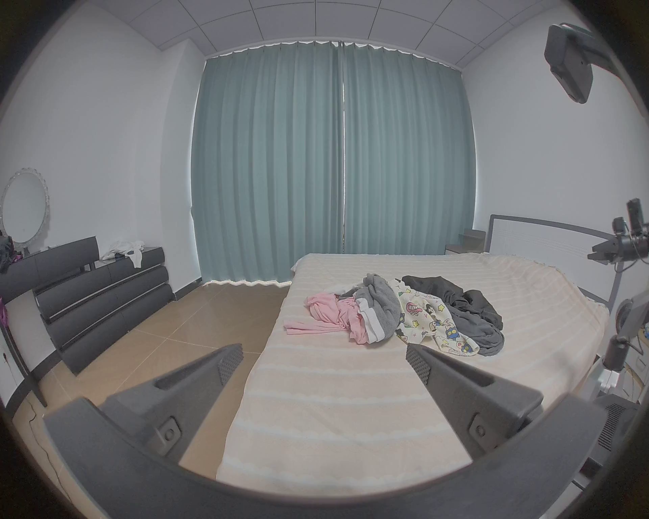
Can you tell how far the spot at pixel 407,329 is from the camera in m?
roughly 0.46 m
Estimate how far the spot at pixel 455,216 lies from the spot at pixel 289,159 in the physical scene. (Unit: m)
roughly 2.02 m
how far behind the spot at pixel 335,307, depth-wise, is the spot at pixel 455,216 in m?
roughly 1.23 m
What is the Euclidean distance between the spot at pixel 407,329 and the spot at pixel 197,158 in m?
roughly 2.34 m
